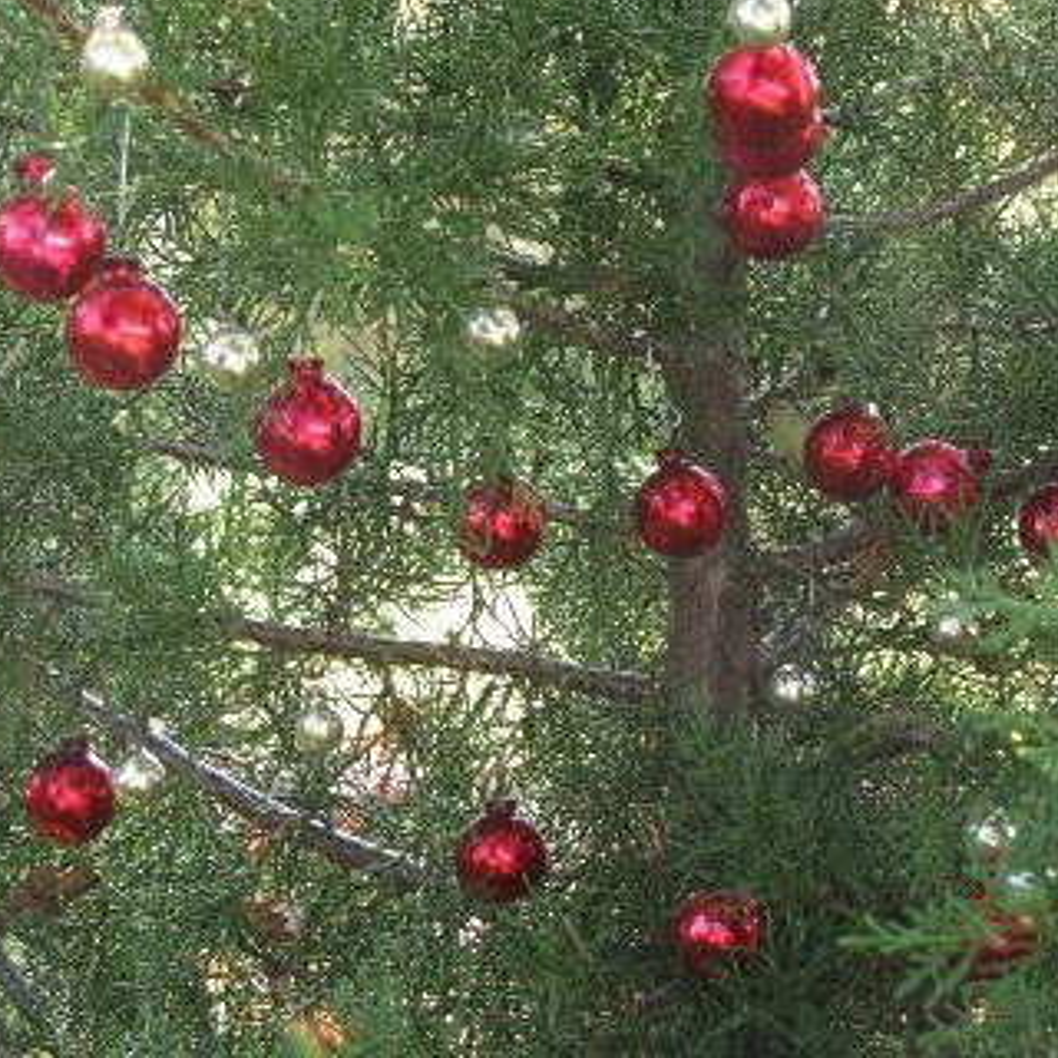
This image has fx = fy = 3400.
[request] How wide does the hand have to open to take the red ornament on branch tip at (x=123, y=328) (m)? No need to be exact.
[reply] 0.06 m
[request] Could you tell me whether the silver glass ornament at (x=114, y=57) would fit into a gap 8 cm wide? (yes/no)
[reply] yes
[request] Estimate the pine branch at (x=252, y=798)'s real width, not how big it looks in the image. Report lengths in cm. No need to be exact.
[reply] 2 cm
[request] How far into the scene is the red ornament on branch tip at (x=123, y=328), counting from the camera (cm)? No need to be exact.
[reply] 174 cm
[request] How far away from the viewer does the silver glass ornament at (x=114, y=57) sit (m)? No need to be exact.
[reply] 1.61 m
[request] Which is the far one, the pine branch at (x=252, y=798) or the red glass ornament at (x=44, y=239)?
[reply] the pine branch
